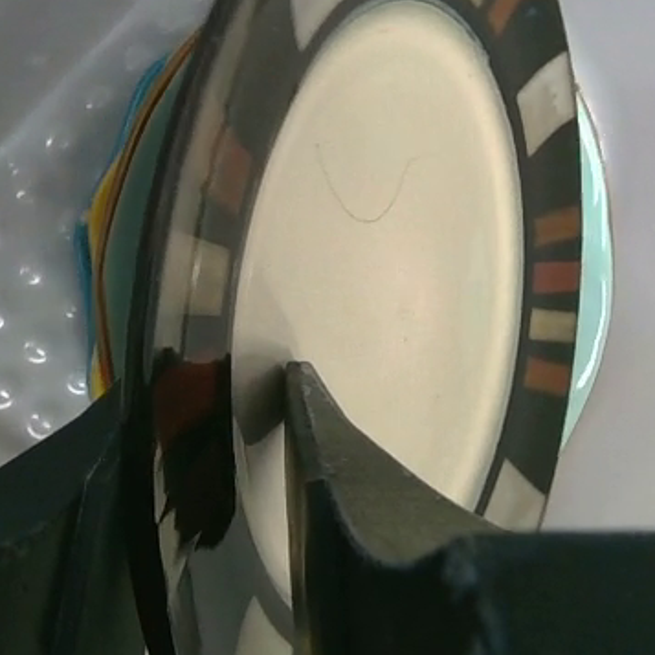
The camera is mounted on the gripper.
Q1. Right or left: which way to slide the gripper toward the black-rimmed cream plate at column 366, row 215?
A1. right

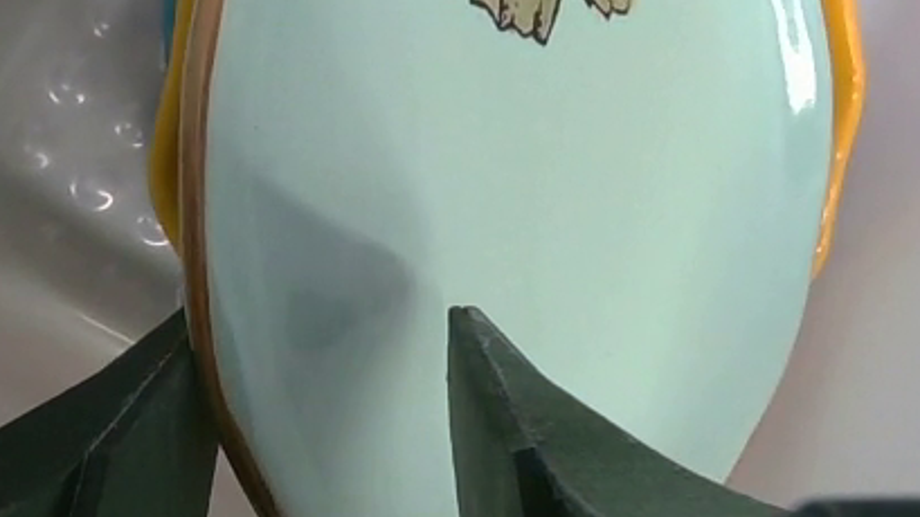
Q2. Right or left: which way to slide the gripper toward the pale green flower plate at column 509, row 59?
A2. right

